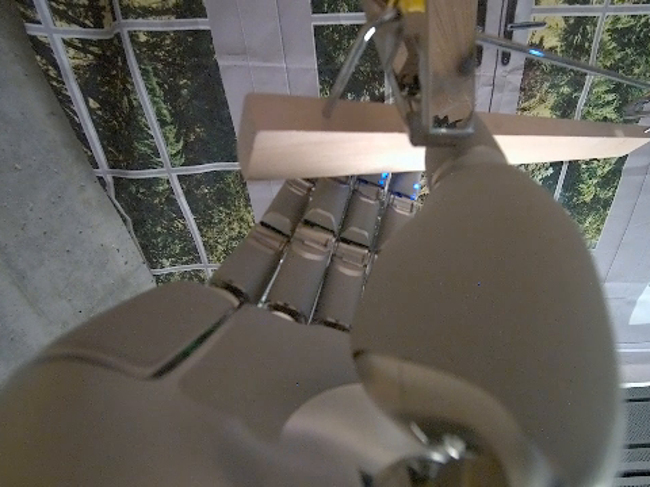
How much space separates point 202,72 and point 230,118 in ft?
0.229

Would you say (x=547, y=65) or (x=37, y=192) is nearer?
(x=547, y=65)

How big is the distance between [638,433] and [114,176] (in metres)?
2.016

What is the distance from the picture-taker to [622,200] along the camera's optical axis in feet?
1.708

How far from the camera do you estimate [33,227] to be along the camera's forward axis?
0.579 meters

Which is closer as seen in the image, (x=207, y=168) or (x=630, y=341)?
(x=207, y=168)

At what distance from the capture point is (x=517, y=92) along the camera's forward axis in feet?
1.535

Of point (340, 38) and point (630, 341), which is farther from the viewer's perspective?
point (630, 341)

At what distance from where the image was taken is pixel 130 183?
61.6cm

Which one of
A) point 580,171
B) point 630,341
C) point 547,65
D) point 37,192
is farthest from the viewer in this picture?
point 630,341

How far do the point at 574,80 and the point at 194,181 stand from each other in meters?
0.687

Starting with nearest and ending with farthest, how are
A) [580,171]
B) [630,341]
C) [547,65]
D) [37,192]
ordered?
[547,65] → [580,171] → [37,192] → [630,341]

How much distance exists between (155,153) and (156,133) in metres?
0.034

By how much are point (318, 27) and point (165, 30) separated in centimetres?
22.9

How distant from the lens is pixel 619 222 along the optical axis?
539 mm

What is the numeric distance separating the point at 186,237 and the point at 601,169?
2.722 ft

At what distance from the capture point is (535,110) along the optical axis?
47.7cm

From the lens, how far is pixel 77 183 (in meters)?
0.658

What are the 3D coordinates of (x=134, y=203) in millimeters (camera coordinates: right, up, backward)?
(-353, 68, -636)

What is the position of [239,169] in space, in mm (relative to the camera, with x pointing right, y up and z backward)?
(-155, 126, -598)

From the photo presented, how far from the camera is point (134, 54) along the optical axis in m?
0.519

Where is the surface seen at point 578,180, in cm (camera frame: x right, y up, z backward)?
(48.9, 11.3, -51.7)

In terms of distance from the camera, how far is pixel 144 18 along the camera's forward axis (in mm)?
500
